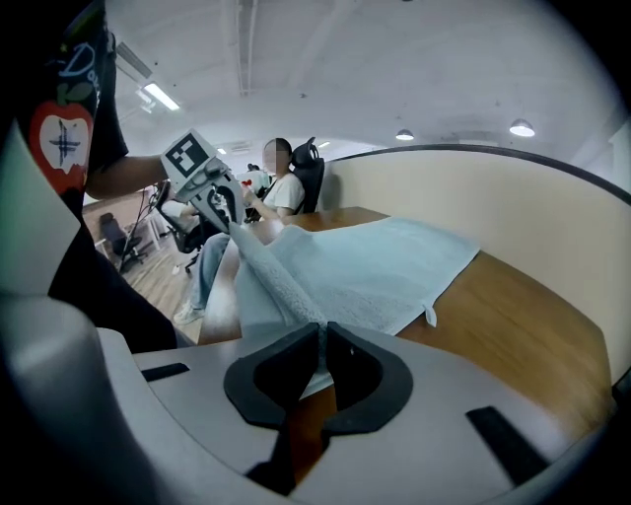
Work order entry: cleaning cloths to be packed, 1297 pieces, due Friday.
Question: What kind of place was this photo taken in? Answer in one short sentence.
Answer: It was taken in an office-like room with desks and swivel chairs.

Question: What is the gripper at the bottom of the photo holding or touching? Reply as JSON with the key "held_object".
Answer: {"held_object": "light blue cloth"}

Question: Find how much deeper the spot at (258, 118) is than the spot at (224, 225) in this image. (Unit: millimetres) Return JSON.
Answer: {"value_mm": 2362}

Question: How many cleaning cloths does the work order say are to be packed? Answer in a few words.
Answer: 1297 pieces

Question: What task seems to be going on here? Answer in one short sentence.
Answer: Someone seems to be folding or spreading out a light blue cloth using grippers.

